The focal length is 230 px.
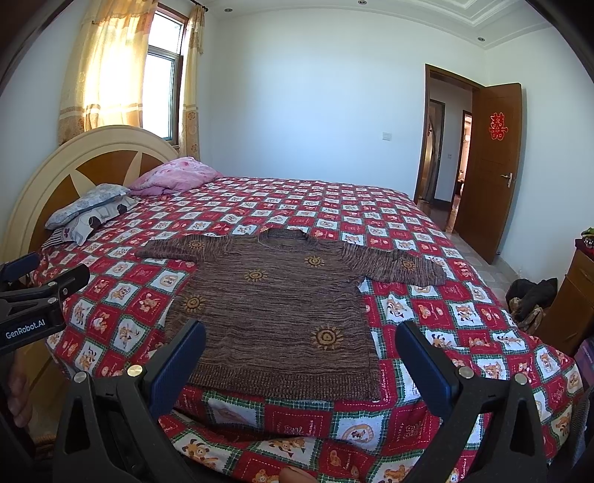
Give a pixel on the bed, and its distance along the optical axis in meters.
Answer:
(463,308), 0.427 meters

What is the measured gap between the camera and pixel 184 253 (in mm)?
620

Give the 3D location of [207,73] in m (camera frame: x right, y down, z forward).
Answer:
(-1.081, -2.134, 1.865)

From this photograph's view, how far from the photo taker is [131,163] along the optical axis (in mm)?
1223

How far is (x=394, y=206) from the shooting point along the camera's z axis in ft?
3.667

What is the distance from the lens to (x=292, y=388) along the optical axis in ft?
0.941

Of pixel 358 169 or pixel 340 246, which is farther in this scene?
pixel 358 169

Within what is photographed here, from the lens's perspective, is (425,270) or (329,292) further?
(425,270)

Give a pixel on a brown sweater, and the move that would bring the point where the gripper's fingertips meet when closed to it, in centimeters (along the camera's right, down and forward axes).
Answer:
[274,316], offset (-4.8, 7.9, 29.4)

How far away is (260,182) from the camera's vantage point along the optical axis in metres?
1.534

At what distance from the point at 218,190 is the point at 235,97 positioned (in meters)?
1.619

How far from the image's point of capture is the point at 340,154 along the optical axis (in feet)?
7.582

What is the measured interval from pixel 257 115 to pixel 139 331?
2.514 m

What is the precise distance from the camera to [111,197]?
854mm

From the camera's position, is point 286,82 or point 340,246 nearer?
point 340,246

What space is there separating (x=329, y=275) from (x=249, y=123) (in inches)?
93.36

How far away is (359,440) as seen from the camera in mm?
244

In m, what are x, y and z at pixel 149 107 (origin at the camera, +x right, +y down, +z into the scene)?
(-1.264, -1.250, 1.296)

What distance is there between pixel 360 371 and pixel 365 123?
2.501 m
